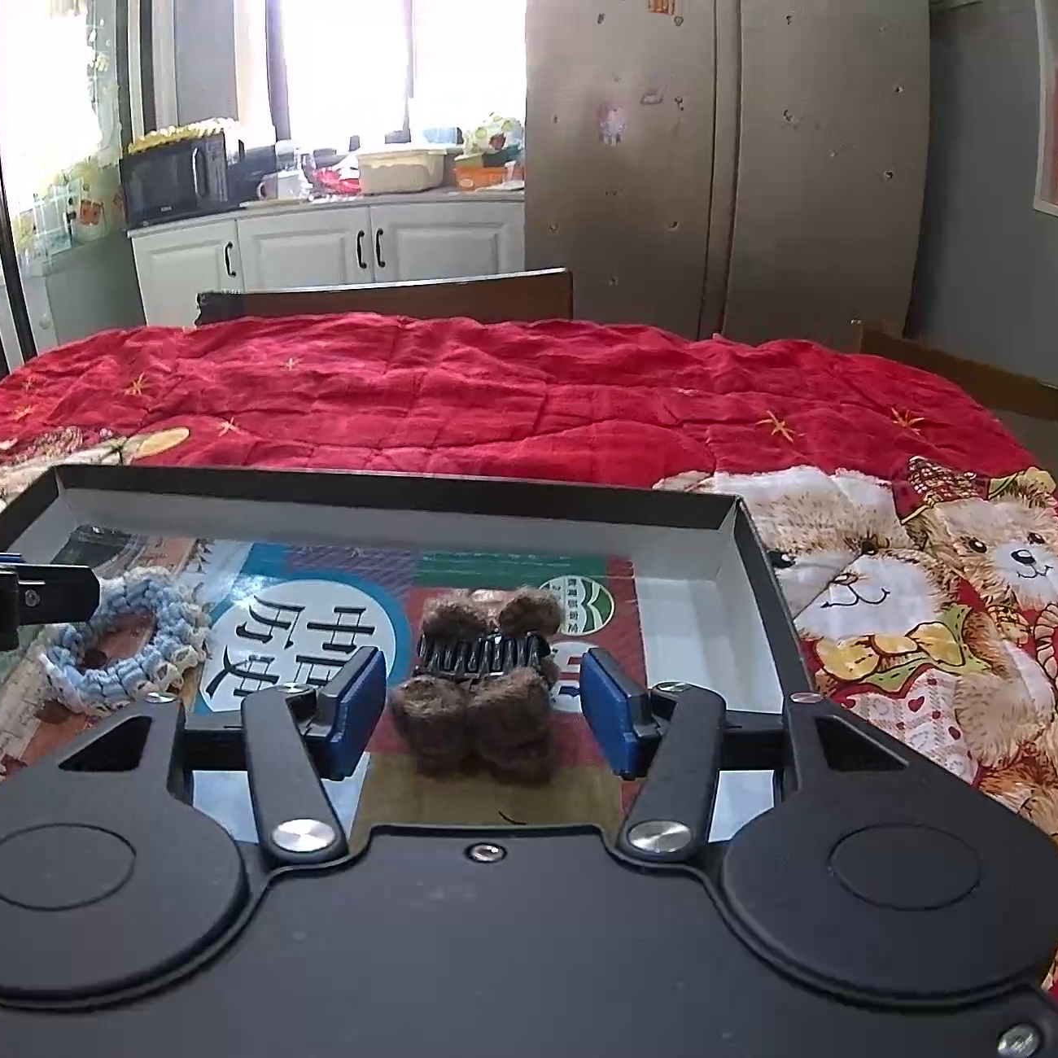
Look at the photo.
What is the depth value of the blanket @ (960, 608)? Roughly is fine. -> 21 cm.
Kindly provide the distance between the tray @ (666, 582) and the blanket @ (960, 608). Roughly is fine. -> I get 15 cm.
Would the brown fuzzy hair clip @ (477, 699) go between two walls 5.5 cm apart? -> yes
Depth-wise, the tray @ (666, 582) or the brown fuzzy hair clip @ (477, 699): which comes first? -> The brown fuzzy hair clip is closer to the camera.
